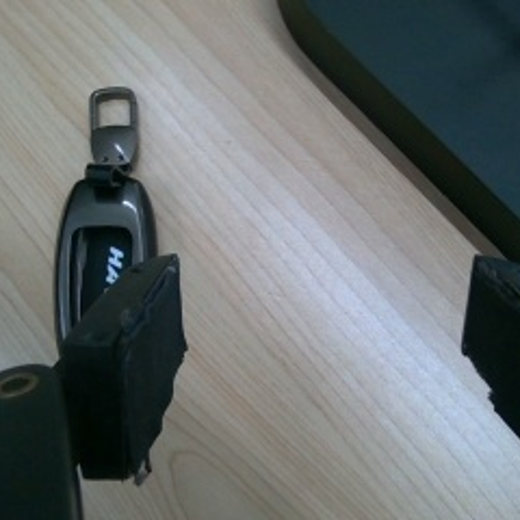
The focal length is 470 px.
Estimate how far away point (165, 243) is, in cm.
21.2
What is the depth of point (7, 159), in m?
0.217
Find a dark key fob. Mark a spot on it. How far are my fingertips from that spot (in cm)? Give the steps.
Where the fingertips would meet: pixel (320, 287), depth ≈ 11.2 cm
Dark key fob: pixel (107, 239), depth ≈ 19.4 cm
Ahead = object depth − fingertip depth = 19.4 − 11.2 = 8.2 cm
Right of the fingertips ≈ -8.1 cm
Down from the fingertips ≈ -1.5 cm
Distance = √(ahead² + right² + down²) = √(8.2² + (-8.1)² + (-1.5)²) = 11.6 cm
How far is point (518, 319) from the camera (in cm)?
8.1
